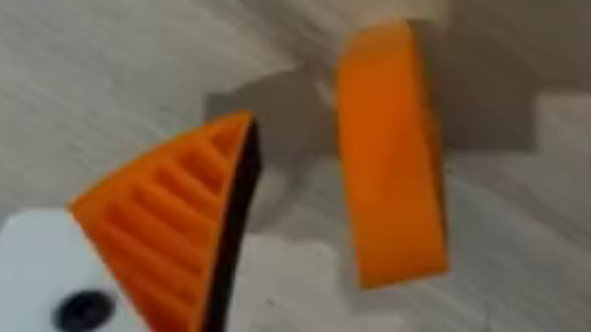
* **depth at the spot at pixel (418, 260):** 6 in
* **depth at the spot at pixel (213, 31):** 10 in
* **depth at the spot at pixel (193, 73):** 10 in
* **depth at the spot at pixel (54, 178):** 11 in
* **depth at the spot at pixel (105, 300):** 6 in
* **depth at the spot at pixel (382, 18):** 9 in
